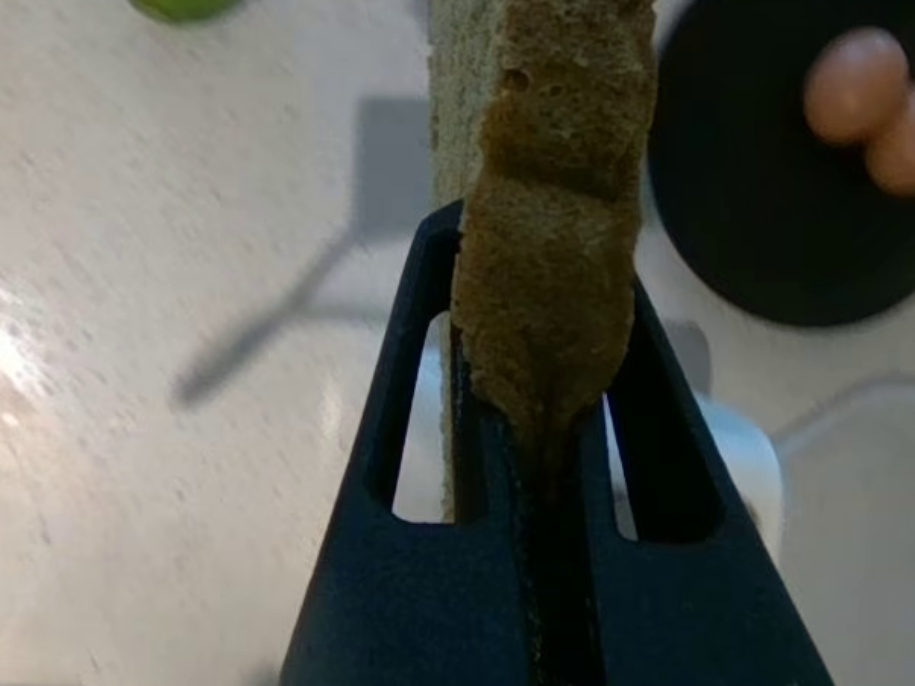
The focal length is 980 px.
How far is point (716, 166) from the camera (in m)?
0.474
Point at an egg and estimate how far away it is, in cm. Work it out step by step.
Position in the image: (856, 82)
Edges: (856, 31), (856, 141)
Apparent span = 141 - 31 = 110 px
True span ~ 5.1 cm
Distance from the camera = focal length * true span / apparent span = 980 * 5.1 / 110 = 45.4 cm
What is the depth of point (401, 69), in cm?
45.0
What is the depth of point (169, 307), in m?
0.425
